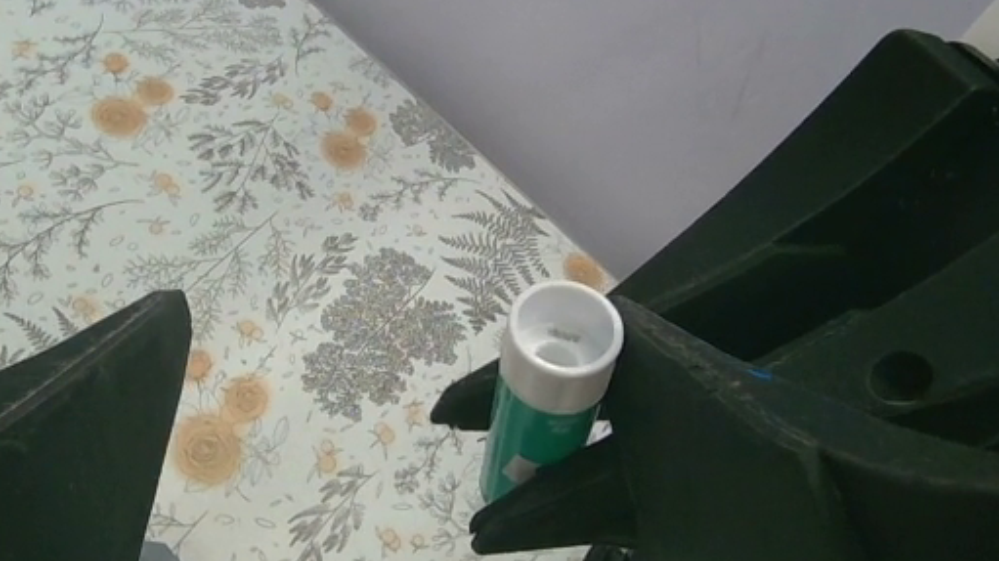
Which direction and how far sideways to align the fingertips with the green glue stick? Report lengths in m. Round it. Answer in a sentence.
Laterally, the green glue stick lies away from the gripper tips by 0.03 m right.

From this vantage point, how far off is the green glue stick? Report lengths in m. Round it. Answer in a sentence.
The camera is separated from the green glue stick by 0.13 m.

